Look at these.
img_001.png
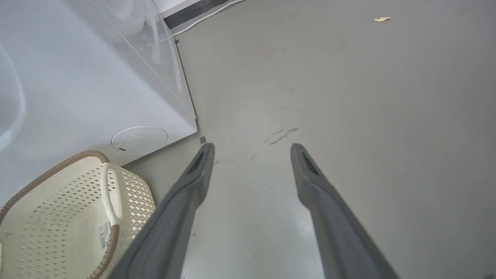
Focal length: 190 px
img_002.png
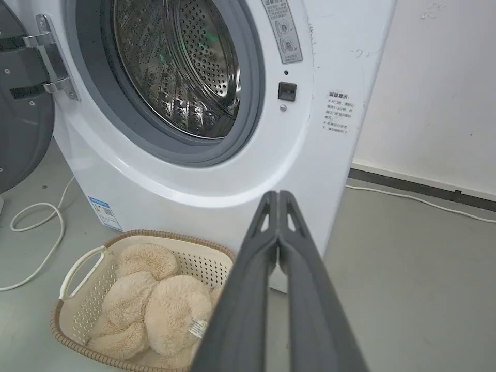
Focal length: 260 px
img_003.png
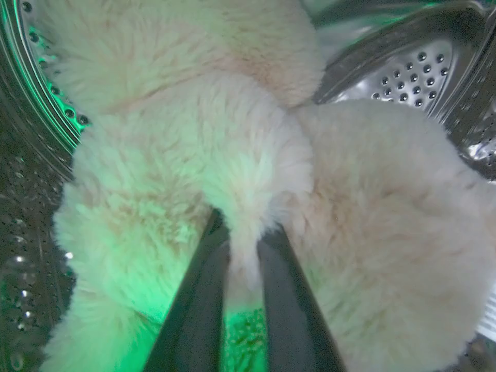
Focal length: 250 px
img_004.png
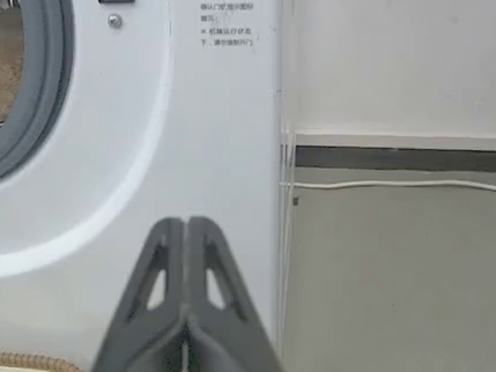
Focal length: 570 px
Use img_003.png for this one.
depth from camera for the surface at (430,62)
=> Roughly 270 millimetres.
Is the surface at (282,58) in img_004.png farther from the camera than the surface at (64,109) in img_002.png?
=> Nope.
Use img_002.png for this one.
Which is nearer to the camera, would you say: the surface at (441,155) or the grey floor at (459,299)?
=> The grey floor at (459,299).
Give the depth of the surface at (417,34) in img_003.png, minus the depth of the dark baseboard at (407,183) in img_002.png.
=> -576 millimetres.
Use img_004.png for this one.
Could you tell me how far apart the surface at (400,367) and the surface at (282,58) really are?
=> Roughly 483 millimetres.
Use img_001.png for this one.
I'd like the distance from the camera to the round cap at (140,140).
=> Roughly 419 millimetres.
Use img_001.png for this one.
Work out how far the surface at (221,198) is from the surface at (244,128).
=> Roughly 180 millimetres.
